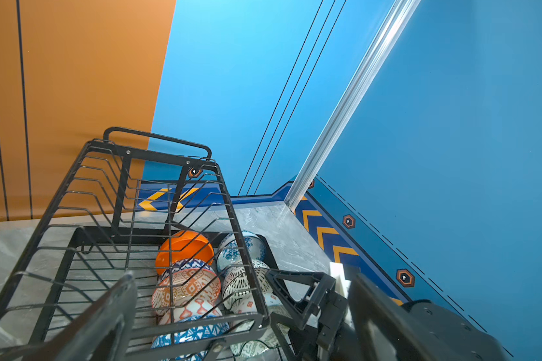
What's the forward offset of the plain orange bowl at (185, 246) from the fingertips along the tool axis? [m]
0.257 m in the pointing direction.
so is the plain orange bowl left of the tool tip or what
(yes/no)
yes
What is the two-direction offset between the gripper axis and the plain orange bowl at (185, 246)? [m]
Shift 0.111 m to the left and 0.244 m down.
